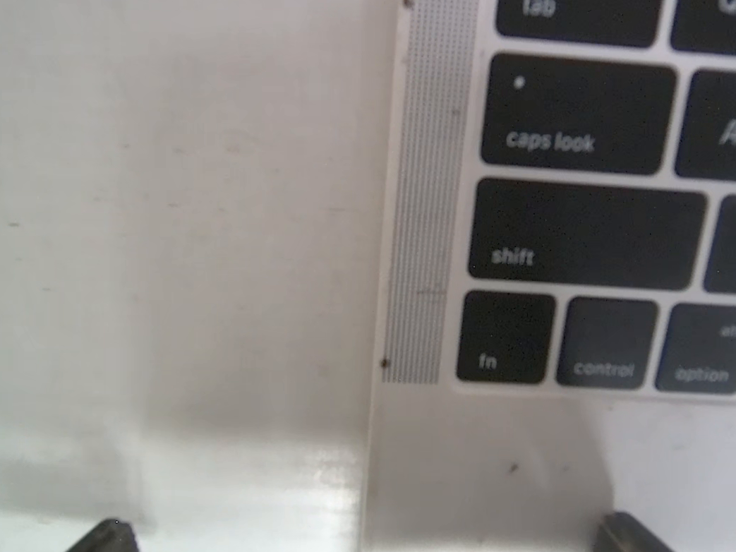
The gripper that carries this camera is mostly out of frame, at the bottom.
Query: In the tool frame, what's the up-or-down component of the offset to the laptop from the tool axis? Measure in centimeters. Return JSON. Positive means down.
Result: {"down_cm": -5.9}
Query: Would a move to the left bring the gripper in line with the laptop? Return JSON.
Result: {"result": false}
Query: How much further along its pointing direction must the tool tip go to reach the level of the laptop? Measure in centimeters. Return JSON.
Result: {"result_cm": 1.6}
